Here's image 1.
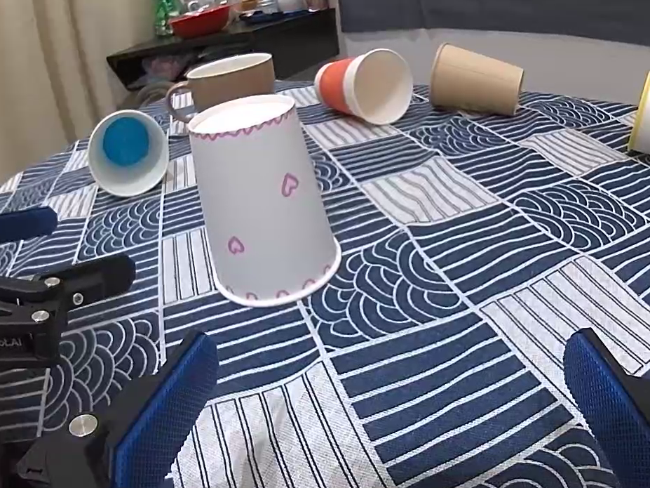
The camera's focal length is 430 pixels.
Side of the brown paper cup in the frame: right.
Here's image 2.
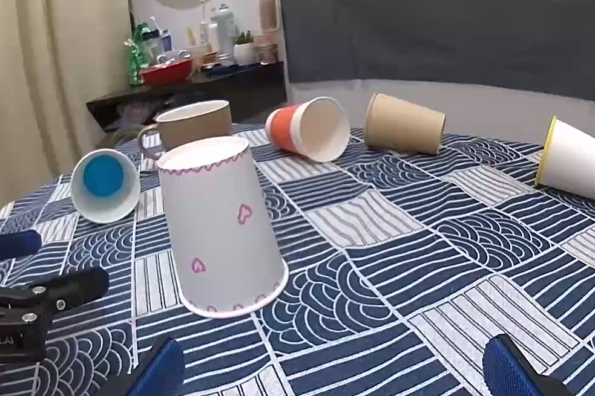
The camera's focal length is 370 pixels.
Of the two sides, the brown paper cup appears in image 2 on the right.
